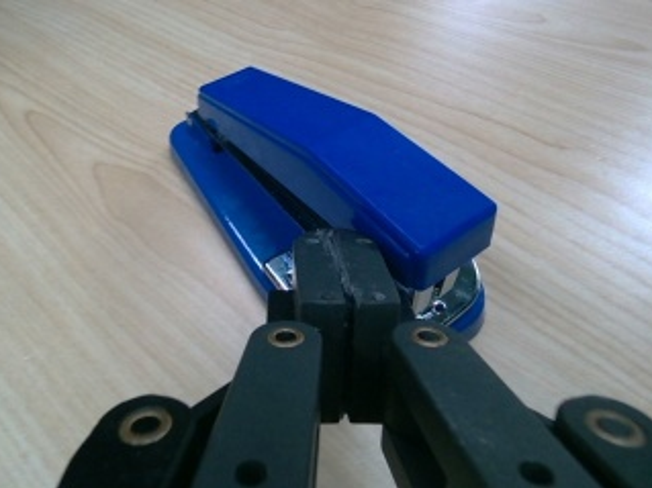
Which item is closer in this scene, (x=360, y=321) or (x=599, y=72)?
(x=360, y=321)

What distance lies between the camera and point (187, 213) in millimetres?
168

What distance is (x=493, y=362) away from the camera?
13.4 cm

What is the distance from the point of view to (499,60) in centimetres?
22.7

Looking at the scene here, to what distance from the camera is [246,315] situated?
14.2cm

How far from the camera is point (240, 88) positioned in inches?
6.45

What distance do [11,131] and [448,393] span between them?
22.5 centimetres

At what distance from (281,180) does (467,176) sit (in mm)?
79

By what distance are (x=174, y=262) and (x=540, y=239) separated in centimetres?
12.9

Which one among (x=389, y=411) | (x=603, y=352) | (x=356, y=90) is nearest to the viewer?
(x=389, y=411)

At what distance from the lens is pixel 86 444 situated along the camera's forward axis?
0.052 m

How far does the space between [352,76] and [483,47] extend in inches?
2.83

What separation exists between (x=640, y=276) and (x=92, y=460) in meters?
0.166

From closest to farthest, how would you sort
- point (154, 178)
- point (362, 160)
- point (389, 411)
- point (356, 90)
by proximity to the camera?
point (389, 411) → point (362, 160) → point (154, 178) → point (356, 90)

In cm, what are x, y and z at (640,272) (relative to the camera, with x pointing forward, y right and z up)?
(15.3, 10.3, -0.9)

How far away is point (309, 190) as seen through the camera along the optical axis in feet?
0.398

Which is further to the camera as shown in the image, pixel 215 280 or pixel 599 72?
pixel 599 72

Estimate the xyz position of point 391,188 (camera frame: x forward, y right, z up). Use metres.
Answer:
(0.098, 0.014, 0.012)

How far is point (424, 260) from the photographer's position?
0.312ft

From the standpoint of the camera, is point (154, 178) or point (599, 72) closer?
point (154, 178)

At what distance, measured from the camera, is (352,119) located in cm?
12.9

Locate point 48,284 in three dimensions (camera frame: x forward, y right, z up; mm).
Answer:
(149, -97, -14)

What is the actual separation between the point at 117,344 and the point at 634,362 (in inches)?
6.12
